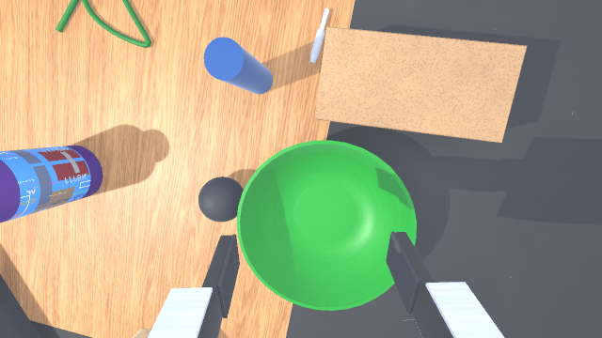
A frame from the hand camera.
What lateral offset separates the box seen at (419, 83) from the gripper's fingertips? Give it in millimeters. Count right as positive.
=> +75
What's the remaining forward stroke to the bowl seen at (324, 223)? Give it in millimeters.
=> 104
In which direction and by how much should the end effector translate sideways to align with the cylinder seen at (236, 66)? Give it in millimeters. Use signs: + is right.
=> -46
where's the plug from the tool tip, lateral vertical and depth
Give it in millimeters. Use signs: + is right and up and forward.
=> [+13, +103, +150]
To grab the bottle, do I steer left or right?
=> left
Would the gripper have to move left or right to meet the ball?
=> left
